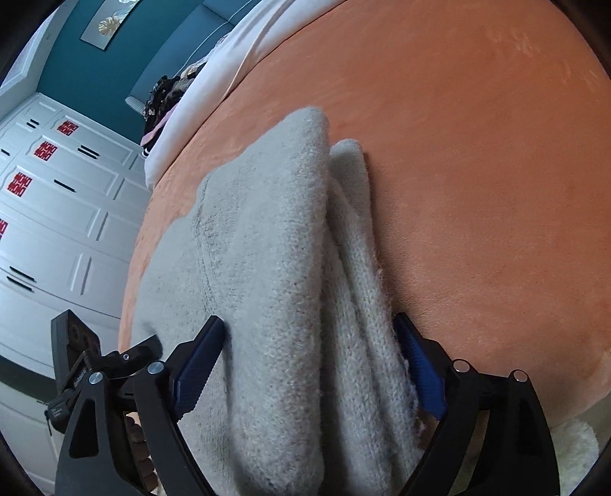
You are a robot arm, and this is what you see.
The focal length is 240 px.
**Checking: how far is the surface at (341, 305) from my camera right now?
(a) 9.5 cm
(b) 15.3 cm
(c) 24.7 cm**
a

**So is the surface at (451, 389) further from the camera than 3 cm, would you say?
(a) No
(b) Yes**
b

**Tell me how far into the scene the surface at (154, 340) sits, measured from the camera.
(a) 67.5 cm
(b) 15.7 cm
(c) 32.6 cm
(d) 7.6 cm**
b

**Work out which of the surface at (387, 184) and the surface at (406, 334) is closer to the camera.
(a) the surface at (387, 184)
(b) the surface at (406, 334)**
b

